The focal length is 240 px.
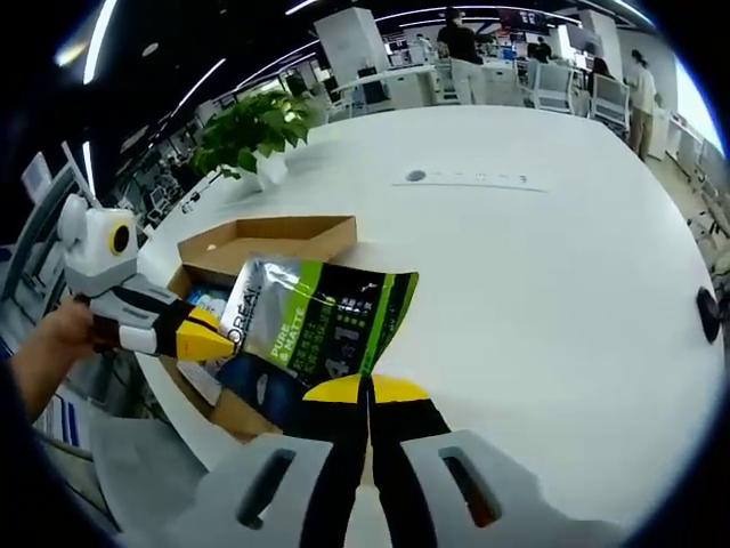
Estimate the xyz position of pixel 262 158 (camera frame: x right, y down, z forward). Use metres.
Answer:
(-0.293, -0.316, 0.585)

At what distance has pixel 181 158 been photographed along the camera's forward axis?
4.329m

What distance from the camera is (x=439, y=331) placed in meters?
0.239

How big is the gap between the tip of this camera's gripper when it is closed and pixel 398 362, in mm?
113

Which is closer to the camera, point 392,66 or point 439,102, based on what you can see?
point 439,102

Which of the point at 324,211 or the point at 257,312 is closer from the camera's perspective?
the point at 257,312

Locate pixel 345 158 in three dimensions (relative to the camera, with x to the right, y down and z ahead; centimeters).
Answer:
(-5.8, -30.8, 61.3)

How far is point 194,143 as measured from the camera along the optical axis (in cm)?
438.7

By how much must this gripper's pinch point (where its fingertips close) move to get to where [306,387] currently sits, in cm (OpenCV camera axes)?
(-4.8, 1.7, 0.5)

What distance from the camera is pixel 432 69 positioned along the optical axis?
2.058 m

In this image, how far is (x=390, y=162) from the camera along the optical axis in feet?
1.677

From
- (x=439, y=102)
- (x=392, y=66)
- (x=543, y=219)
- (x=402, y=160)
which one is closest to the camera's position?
(x=543, y=219)

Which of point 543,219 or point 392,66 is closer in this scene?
point 543,219

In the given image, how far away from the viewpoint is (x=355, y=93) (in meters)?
3.652

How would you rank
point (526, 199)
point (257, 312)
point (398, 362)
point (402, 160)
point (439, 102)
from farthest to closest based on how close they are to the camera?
point (439, 102)
point (402, 160)
point (526, 199)
point (398, 362)
point (257, 312)

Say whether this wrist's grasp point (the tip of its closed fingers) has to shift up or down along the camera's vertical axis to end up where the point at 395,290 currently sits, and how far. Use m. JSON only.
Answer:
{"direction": "up", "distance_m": 0.044}

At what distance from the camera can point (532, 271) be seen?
242 millimetres

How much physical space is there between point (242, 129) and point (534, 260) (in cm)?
66.7

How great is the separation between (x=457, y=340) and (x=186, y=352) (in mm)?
245

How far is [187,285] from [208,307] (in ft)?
0.310

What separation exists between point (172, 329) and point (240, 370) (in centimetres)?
6.1

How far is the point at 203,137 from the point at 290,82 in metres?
5.977

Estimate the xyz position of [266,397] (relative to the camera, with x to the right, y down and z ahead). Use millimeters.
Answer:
(-68, 88, 137)

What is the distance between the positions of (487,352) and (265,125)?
2.186 ft

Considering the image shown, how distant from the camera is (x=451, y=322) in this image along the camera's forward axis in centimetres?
24.1

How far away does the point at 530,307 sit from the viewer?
0.711 ft

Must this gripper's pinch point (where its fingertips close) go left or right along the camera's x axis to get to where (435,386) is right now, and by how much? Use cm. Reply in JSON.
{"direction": "right", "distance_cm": 5.5}
